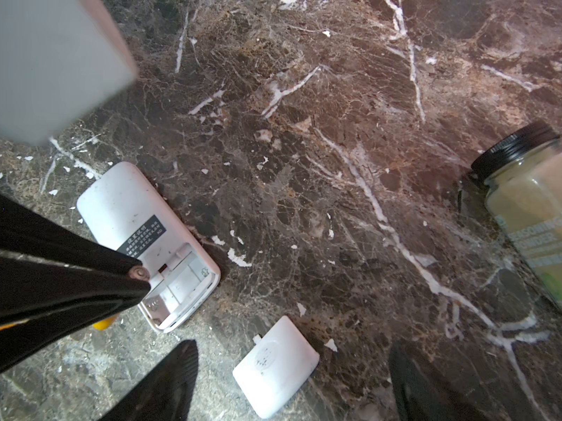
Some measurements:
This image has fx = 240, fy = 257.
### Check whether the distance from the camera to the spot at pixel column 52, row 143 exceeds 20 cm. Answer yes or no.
Yes.

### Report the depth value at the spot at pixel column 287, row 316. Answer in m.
0.158 m.

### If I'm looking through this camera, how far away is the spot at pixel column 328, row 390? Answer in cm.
14.3 cm.

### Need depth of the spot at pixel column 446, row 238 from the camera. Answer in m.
0.160 m.

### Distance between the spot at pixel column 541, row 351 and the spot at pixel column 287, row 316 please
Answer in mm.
153 mm.

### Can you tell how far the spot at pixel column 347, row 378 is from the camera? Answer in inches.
5.6 in.

